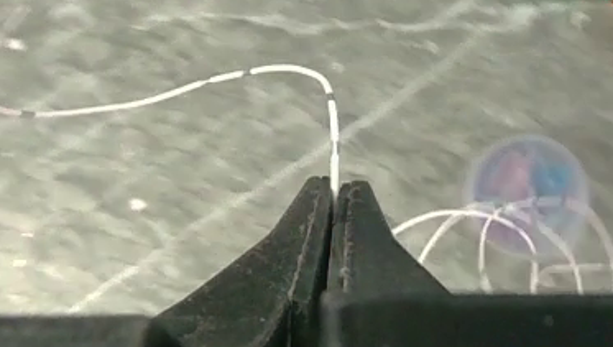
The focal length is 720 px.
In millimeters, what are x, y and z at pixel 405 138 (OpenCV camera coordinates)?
(55, -19, 392)

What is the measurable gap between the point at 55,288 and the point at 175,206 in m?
0.076

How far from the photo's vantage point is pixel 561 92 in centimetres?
39.0

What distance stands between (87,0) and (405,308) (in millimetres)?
402

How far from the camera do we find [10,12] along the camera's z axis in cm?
40.3

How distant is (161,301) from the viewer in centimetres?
39.5

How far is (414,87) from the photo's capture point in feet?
1.289

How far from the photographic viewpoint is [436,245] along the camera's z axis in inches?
15.34

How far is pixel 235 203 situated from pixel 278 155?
0.034 m

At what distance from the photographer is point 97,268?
396 mm

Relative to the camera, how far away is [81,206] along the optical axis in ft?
1.306

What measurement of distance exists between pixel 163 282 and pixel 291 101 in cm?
11.8

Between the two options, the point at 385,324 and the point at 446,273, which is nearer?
the point at 385,324

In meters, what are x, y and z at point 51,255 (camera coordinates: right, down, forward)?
(-0.134, 0.043, 0.398)

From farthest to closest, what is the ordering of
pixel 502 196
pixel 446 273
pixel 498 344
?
1. pixel 446 273
2. pixel 502 196
3. pixel 498 344

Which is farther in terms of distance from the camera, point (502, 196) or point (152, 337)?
point (502, 196)

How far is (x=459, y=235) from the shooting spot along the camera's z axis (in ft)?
1.277

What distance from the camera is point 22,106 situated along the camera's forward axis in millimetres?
401

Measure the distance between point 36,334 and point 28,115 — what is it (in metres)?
0.393

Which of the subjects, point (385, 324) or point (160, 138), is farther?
point (160, 138)

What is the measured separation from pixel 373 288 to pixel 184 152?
0.319 m

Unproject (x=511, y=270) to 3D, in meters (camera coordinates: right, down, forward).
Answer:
(0.113, 0.053, 0.387)

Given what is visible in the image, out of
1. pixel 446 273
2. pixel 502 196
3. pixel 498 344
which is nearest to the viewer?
pixel 498 344
